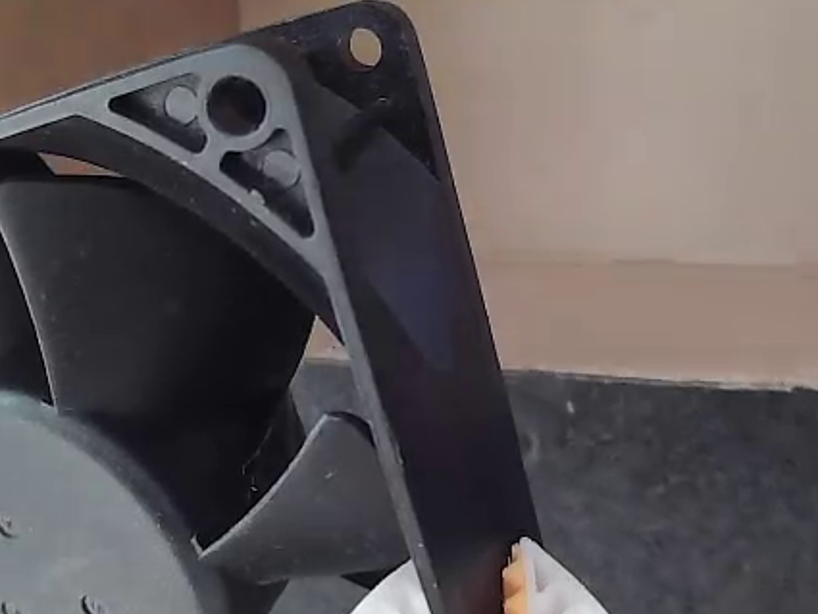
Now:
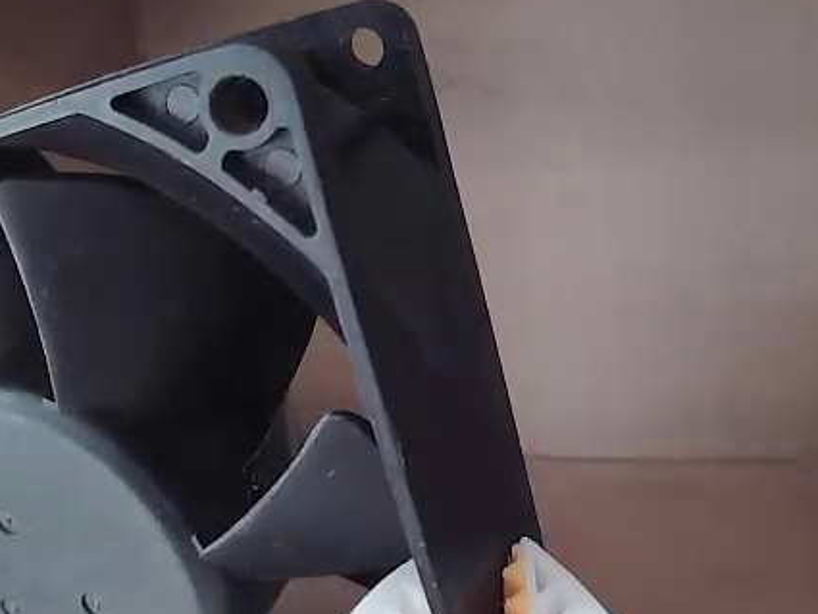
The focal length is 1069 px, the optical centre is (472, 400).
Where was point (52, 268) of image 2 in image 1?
moved
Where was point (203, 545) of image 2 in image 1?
moved
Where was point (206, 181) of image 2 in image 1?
on the gripper
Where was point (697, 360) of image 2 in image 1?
[753, 167]
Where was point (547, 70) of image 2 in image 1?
out of view
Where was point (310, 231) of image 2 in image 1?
on the gripper
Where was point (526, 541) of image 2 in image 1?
on the gripper
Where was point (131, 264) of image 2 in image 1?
moved
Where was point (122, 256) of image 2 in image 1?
moved
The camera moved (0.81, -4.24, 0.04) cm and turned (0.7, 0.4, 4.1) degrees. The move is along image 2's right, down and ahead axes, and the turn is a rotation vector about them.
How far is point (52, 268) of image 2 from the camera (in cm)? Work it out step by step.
In image 1: it moved, so can't triangulate
Depth ~ 11.9 cm
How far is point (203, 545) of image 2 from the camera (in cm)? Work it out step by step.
In image 1: it moved, so can't triangulate
Depth ~ 13.0 cm
